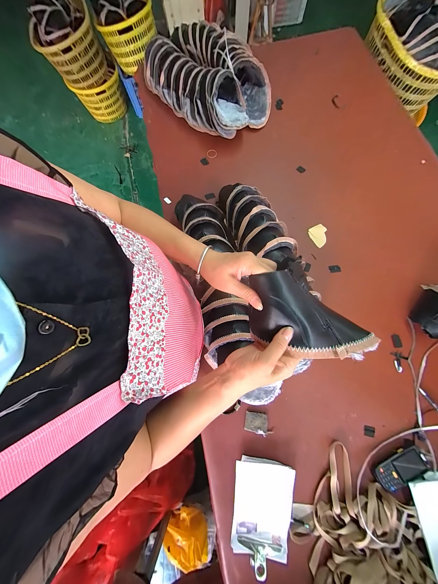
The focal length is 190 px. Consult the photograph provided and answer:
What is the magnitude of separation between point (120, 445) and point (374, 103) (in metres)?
1.60

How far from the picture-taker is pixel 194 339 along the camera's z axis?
0.45 meters

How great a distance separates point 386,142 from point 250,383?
3.937 feet

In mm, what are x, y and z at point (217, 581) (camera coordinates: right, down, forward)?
(-6, 986, 659)

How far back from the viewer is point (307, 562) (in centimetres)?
53.8

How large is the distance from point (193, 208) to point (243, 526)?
97.5 centimetres

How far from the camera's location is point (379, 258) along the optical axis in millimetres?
733

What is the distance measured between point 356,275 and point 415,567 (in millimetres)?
817

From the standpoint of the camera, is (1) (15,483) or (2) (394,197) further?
(2) (394,197)

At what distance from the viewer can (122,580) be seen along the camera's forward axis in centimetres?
69.9

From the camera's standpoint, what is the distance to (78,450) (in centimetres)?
15.8

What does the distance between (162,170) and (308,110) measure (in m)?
0.81

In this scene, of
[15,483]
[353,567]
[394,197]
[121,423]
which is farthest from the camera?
[394,197]

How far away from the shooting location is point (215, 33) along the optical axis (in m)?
0.90

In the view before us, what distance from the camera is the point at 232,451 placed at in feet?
1.93

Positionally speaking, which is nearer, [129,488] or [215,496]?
[129,488]

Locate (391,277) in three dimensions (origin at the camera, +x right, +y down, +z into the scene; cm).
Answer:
(63.1, -5.3, 71.0)

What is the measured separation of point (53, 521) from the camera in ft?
0.46

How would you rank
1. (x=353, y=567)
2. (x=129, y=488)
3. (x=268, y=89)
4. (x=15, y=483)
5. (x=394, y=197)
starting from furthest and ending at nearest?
(x=268, y=89), (x=394, y=197), (x=353, y=567), (x=129, y=488), (x=15, y=483)

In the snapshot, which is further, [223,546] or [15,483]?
[223,546]

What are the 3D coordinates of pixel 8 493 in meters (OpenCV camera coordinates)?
(-0.137, 0.132, 0.126)

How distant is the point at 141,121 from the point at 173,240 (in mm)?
2636

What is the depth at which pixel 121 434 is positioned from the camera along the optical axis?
7.49 inches
